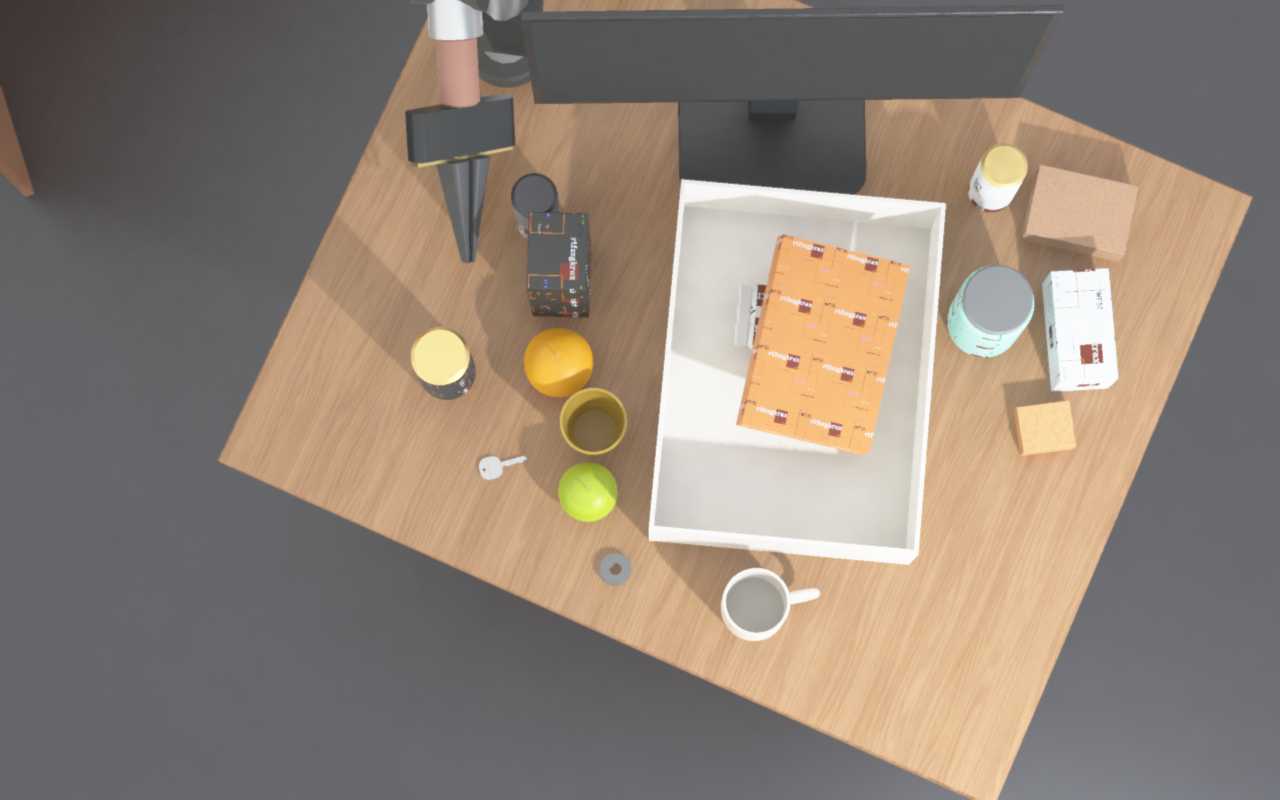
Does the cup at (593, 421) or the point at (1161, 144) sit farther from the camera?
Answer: point at (1161, 144)
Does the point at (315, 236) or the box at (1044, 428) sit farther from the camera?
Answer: point at (315, 236)
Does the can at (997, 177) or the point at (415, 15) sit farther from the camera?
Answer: point at (415, 15)
